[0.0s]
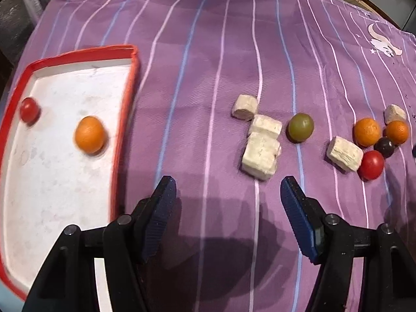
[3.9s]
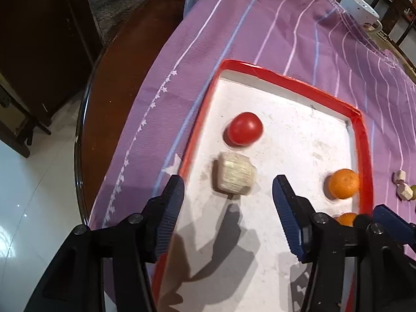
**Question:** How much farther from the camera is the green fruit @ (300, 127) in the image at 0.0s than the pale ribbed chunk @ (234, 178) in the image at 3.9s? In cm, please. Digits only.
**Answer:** 2.6

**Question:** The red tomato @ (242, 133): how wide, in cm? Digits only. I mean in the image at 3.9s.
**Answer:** 4.1

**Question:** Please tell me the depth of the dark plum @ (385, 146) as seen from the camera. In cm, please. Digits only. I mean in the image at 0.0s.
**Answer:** 18.3

